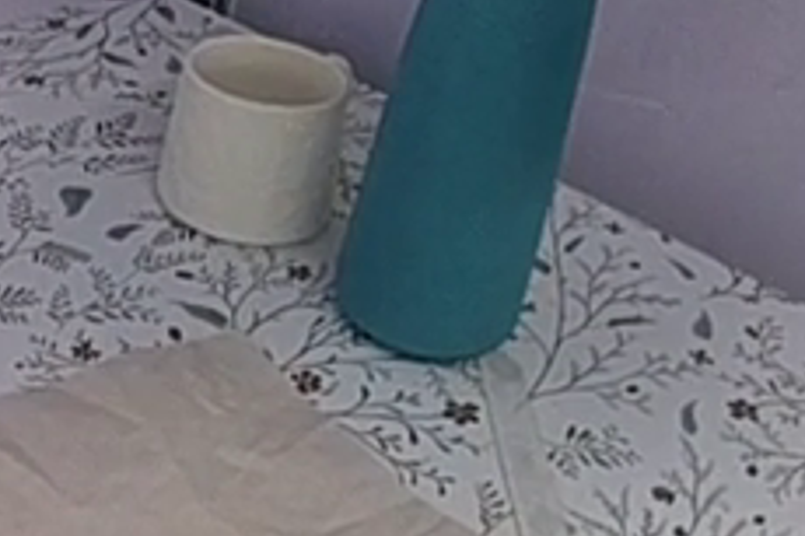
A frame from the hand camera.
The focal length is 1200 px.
If the arms must not cross, with one working from the image's left and the other from its right, which object goes to the left arm, the cream mug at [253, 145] or the vase? -> the cream mug
Drawing a vertical divider line midway between the cream mug and the vase, which side of it is the vase on, right or left? -> right
